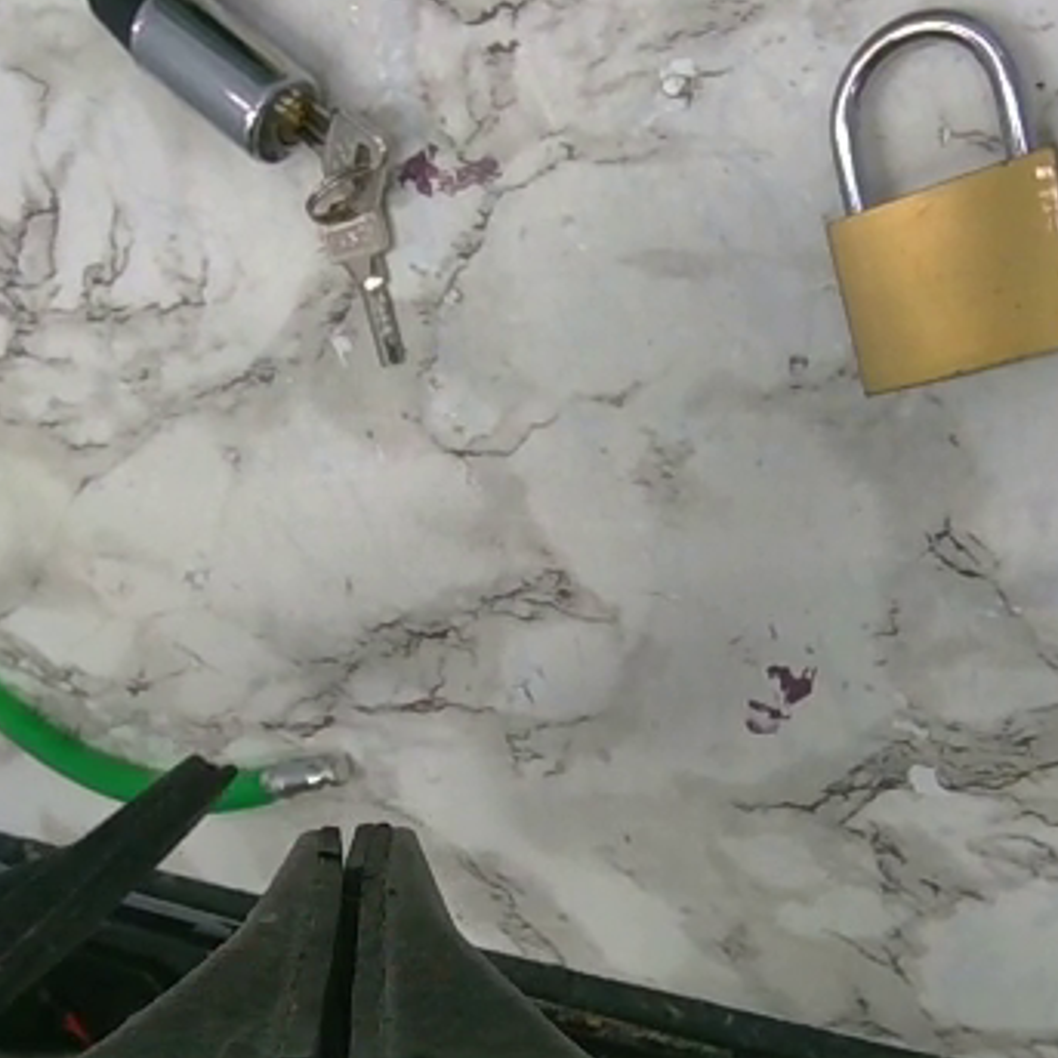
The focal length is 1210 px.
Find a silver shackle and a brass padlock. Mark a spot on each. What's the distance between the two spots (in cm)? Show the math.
Silver shackle: at (923, 26), depth: about 19.1 cm
Brass padlock: at (957, 272), depth: about 19.5 cm
Offset in the image plane: about 3.9 cm
Depth offset = 19.5 - 19.1 = 0.4 cm
Total distance = sqrt(offset in the image plane^2 + depth offset^2) = sqrt(3.9^2 + 0.4^2) = 3.9 cm
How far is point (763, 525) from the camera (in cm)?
24.8
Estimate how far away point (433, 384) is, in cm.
28.1
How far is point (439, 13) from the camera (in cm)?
24.1
